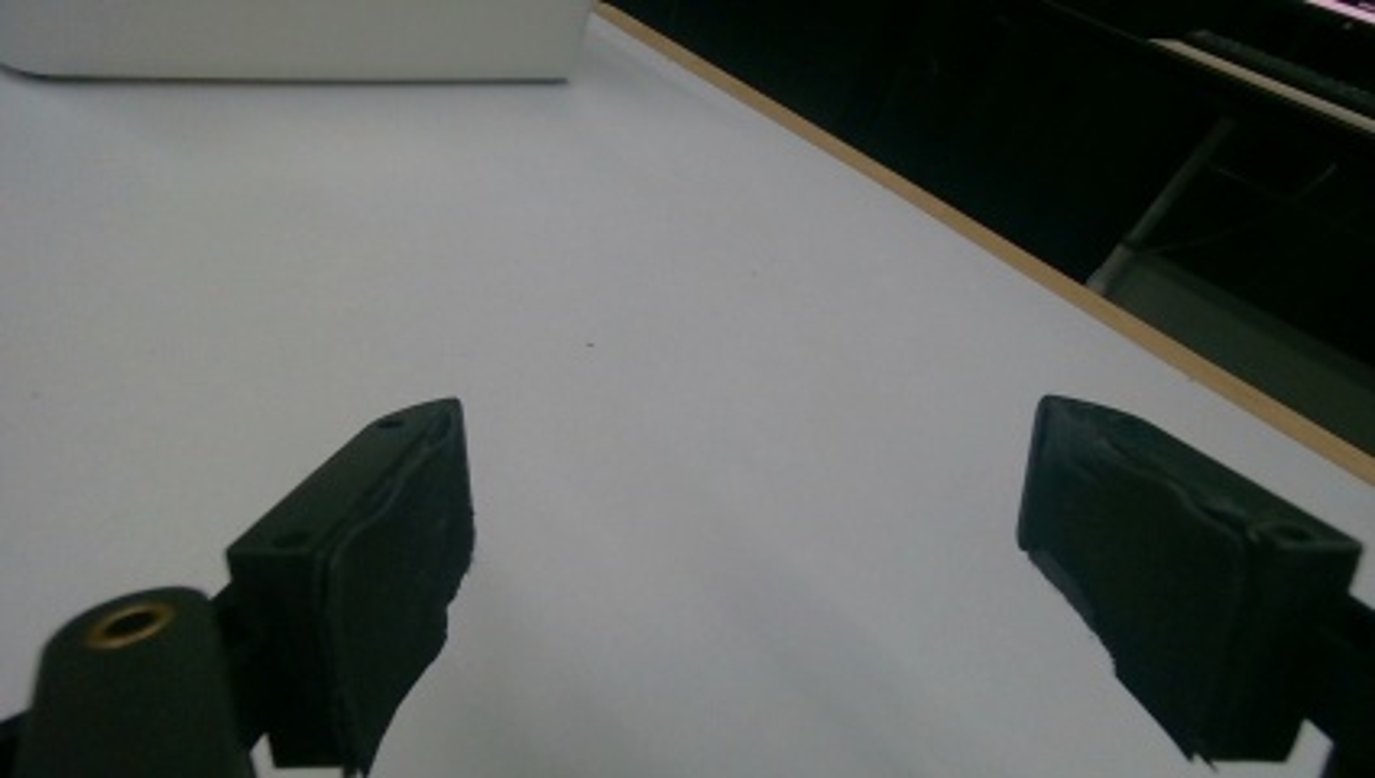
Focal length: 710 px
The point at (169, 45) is 18 mm above the table.
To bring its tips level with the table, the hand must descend 75 mm.
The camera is 146 mm above the table.
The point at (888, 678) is 0 mm above the table.
